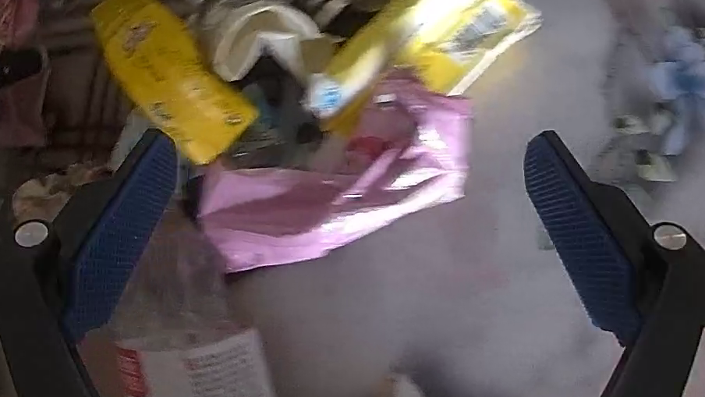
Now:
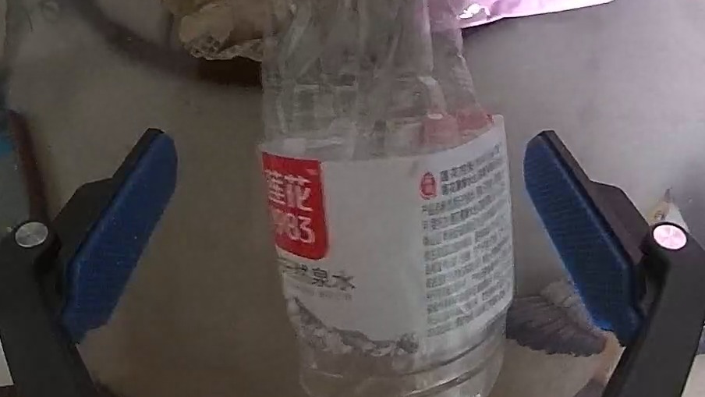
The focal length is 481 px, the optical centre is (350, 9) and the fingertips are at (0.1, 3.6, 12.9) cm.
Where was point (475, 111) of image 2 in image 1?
[227, 325]
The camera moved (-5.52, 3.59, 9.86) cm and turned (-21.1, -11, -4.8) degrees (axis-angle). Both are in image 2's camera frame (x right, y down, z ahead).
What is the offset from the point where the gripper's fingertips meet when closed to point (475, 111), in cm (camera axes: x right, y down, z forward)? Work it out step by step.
Match in image 1: (227, 325)
Lens distortion: too large to triangulate
Depth ≈ 11.0 cm
Right of the camera ≈ 3.0 cm
Down from the camera ≈ 2.4 cm
From the fingertips = (right, down, depth) − fingertips = (3.0, 2.4, 11.0) − (0.1, 3.6, 12.9) = (2.9, -1.2, -1.9) cm
Between the fingers? maybe
